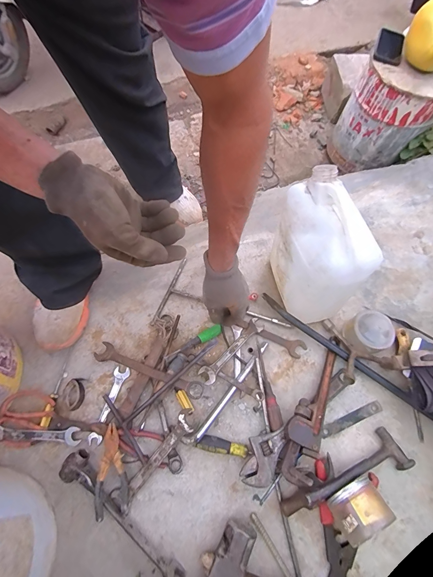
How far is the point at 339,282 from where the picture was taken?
1.606ft

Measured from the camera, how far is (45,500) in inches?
20.75

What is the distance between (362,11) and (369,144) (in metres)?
1.125

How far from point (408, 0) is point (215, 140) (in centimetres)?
216.5

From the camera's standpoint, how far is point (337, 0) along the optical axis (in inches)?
63.07

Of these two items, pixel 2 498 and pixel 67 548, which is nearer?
pixel 2 498

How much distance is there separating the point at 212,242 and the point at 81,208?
0.698 feet

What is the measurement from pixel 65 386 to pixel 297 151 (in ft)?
3.803

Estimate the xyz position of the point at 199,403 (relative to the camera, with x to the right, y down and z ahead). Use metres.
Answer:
(-0.034, 0.231, 0.598)

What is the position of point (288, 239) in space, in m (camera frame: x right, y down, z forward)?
(0.129, -0.089, 0.540)

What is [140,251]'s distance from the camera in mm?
337

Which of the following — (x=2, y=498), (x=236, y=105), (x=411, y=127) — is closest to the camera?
(x=236, y=105)

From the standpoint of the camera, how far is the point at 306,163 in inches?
46.73

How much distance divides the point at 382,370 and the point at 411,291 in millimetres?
223

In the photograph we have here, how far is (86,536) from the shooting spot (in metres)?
0.511

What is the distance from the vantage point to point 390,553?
0.491 m

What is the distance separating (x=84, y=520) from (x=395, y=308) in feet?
2.467

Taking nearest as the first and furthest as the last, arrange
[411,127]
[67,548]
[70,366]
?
[67,548], [70,366], [411,127]

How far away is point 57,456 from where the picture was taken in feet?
1.861

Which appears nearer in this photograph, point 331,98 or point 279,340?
point 279,340

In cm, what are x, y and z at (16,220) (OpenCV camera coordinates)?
(-32.7, -11.1, 48.9)

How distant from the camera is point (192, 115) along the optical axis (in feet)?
4.204

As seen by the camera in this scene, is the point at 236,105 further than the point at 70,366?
No
